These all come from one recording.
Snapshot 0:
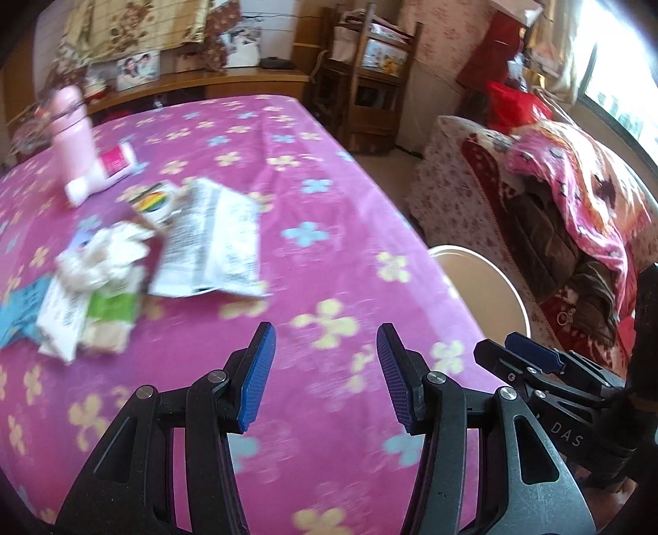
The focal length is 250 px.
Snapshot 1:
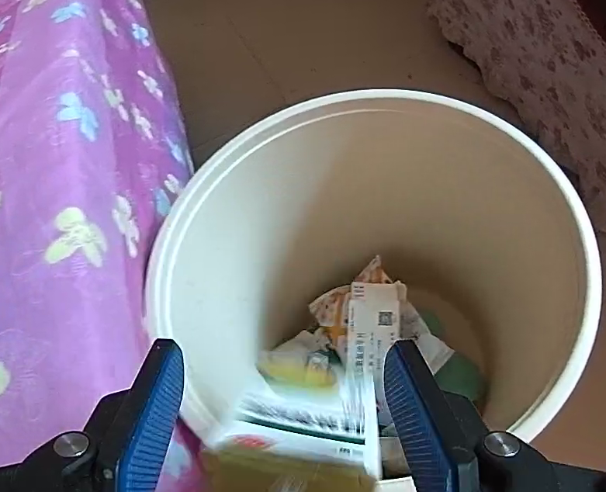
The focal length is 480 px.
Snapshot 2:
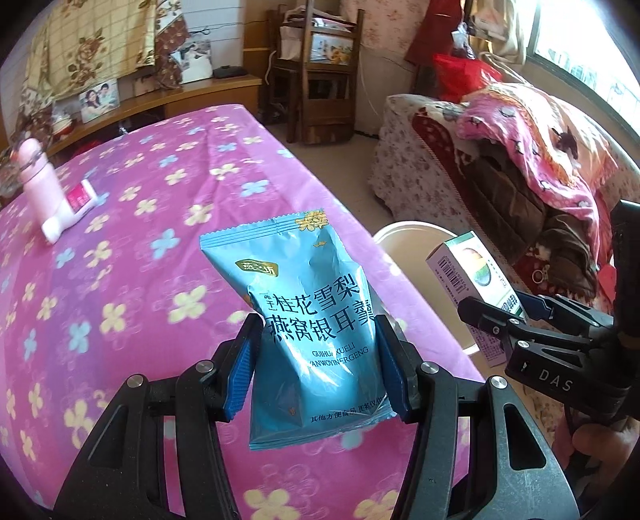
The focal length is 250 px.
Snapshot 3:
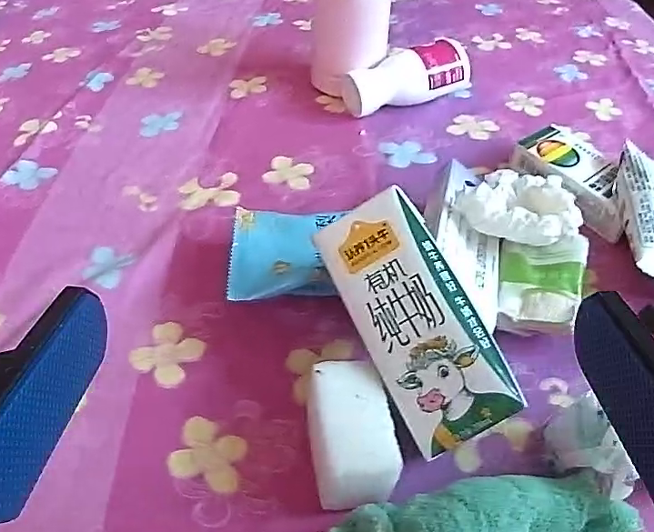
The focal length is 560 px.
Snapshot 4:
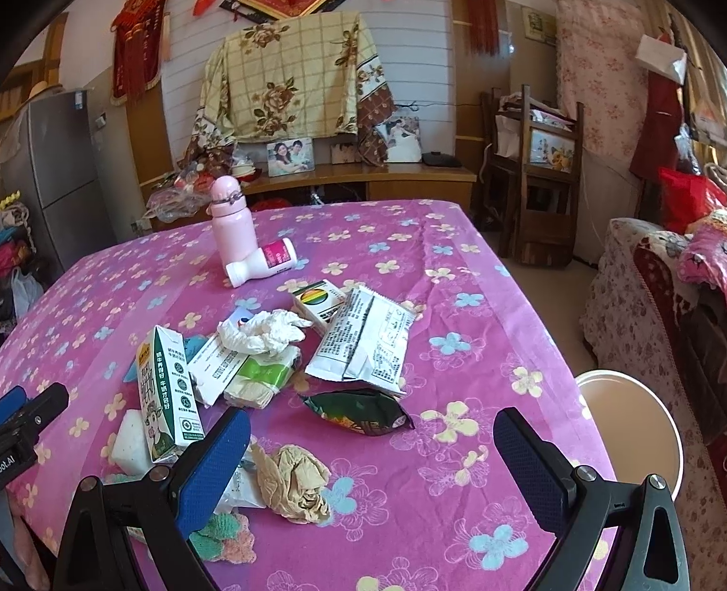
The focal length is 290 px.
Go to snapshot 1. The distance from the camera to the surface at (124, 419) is 8.1 cm.
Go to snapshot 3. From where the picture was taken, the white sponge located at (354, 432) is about 22.3 cm away.
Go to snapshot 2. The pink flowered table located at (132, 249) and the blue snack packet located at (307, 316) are 25.0 cm apart.
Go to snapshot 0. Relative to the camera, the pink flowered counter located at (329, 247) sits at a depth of 25.3 cm.
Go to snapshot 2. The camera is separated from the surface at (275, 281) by 12.0 cm.
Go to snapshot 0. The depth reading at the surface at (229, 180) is 29.3 cm.
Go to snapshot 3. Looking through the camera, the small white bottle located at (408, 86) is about 44.3 cm away.
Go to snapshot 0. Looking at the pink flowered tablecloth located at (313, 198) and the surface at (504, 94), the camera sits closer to the pink flowered tablecloth located at (313, 198).
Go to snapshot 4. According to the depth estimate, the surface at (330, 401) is 21.8 cm from the camera.
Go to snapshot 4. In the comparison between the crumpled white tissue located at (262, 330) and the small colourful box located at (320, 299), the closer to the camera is the crumpled white tissue.
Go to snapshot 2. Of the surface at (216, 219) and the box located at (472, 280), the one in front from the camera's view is the box located at (472, 280).
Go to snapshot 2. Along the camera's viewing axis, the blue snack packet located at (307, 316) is 11.0 cm out.
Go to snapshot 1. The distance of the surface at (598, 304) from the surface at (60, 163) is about 29.5 cm.
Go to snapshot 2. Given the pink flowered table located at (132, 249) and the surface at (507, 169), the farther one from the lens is the surface at (507, 169).
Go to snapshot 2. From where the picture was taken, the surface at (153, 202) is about 28.6 cm away.
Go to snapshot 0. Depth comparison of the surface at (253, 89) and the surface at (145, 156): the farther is the surface at (253, 89).
